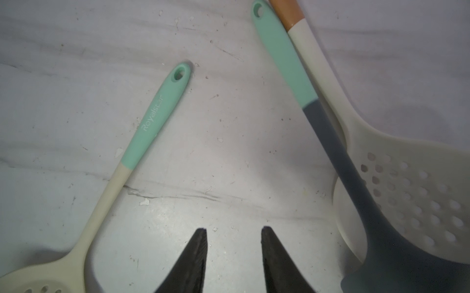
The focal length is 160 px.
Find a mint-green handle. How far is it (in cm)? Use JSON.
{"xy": [165, 100], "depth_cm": 15.7}
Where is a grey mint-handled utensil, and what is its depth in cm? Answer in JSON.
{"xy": [390, 267], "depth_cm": 12.5}
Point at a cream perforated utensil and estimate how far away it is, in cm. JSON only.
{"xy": [56, 277], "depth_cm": 16.6}
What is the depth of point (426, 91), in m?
0.160
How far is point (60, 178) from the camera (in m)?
0.174
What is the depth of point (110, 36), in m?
0.173
